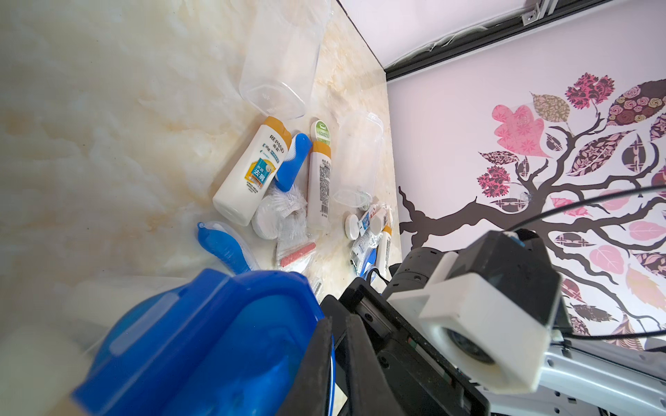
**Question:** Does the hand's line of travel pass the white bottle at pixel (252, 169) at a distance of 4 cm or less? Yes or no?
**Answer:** no

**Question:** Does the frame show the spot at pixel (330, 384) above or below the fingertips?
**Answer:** below

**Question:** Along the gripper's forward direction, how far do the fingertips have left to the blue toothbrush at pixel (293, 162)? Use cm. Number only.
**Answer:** 22.6

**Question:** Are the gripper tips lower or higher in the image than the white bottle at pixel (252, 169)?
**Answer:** lower

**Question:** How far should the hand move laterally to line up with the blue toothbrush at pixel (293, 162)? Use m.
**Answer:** 0.054 to the left

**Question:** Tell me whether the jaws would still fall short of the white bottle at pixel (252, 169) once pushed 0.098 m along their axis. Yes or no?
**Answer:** yes

